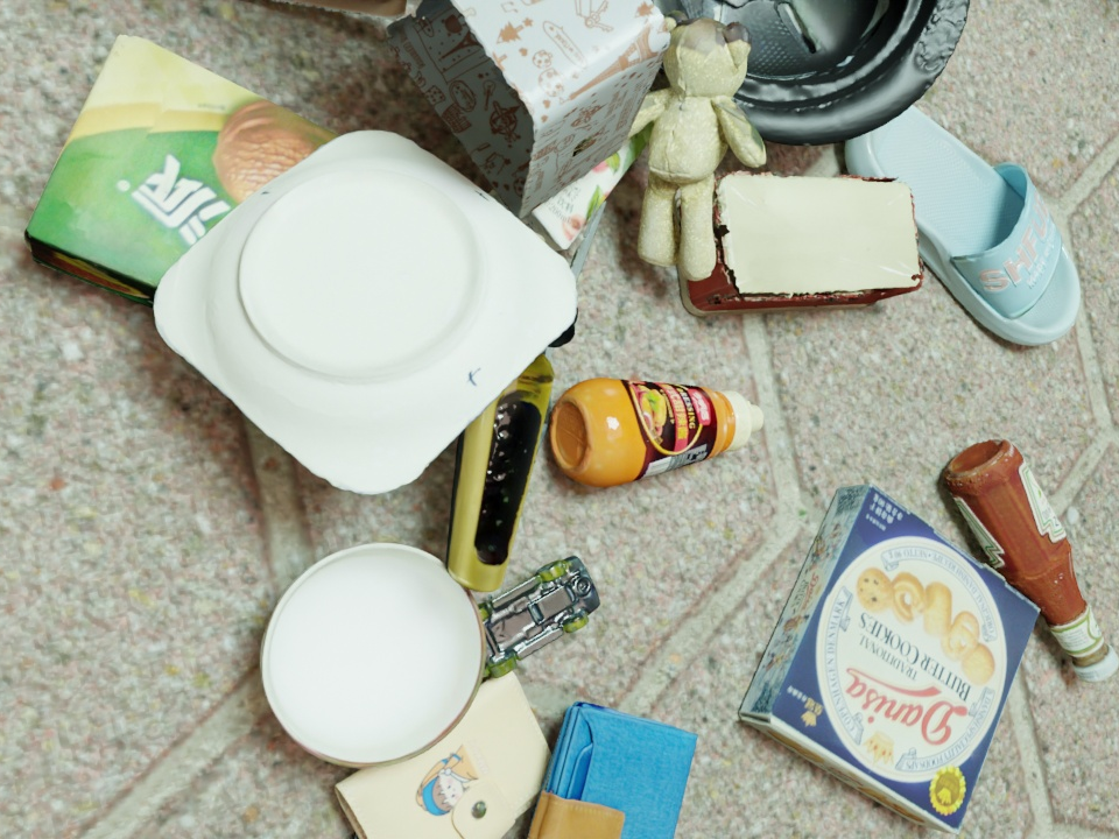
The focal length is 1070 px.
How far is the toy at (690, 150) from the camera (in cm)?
64.1
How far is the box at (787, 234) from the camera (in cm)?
73.0
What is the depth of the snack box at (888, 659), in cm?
75.0
